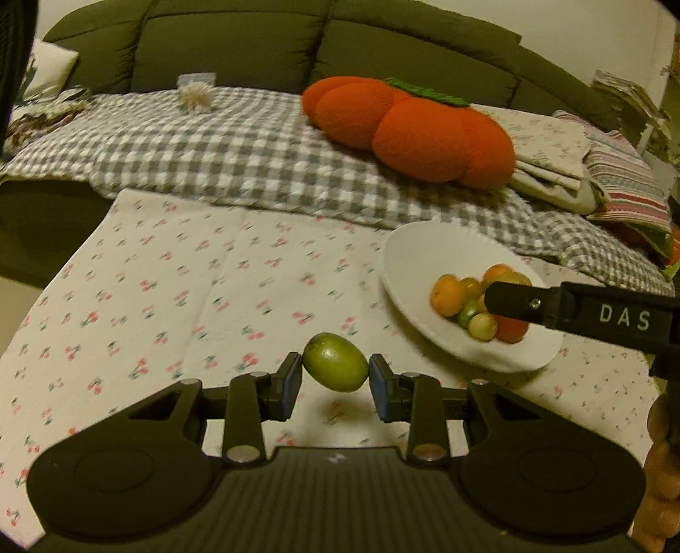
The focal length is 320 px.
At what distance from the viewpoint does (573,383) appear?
26.8 cm

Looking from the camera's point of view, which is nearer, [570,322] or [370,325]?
[570,322]

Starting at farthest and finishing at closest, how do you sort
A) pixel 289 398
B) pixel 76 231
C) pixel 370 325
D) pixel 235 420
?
1. pixel 76 231
2. pixel 370 325
3. pixel 289 398
4. pixel 235 420

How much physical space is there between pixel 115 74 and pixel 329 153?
0.867 m

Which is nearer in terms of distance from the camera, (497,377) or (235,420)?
(235,420)

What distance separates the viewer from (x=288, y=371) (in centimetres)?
12.1

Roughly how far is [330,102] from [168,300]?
1.066 feet

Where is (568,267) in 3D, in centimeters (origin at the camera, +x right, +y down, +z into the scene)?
(40.5, -3.3, 44.2)

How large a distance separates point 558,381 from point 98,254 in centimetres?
51.9

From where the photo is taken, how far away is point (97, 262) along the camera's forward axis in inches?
10.55

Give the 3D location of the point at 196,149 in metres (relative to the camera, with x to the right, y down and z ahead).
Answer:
(-0.186, -0.183, 0.365)

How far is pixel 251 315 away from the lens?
0.267 m

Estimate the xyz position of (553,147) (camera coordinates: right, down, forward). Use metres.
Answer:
(0.480, -0.305, 0.525)

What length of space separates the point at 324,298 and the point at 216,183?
209 millimetres

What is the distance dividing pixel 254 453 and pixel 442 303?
0.249 metres

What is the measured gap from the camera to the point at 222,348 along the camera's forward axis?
0.778 ft

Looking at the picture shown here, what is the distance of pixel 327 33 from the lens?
68.5 cm

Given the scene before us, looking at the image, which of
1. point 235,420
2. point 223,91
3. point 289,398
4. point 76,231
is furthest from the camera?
point 223,91

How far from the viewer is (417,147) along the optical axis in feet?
1.169

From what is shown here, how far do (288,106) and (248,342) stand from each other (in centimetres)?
57.8

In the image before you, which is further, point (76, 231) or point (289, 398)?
point (76, 231)

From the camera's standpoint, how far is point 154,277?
27.2 centimetres

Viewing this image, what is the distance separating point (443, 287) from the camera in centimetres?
28.1
